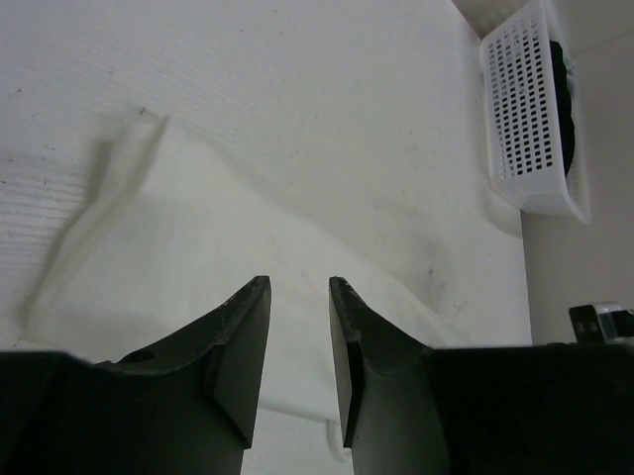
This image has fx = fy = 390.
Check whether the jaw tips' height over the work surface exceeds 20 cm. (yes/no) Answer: no
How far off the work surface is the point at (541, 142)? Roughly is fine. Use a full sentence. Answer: Relative to the work surface, the height of the point at (541, 142) is 8 cm.
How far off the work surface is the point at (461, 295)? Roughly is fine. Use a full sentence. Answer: Measured up from the work surface, the point at (461, 295) is at 0 cm.
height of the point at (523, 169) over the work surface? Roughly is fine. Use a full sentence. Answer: Relative to the work surface, the height of the point at (523, 169) is 5 cm.
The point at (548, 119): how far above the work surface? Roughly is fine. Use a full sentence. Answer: The point at (548, 119) is 9 cm above the work surface.
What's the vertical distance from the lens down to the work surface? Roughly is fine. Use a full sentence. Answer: The lens's height over the work surface is 20 cm.
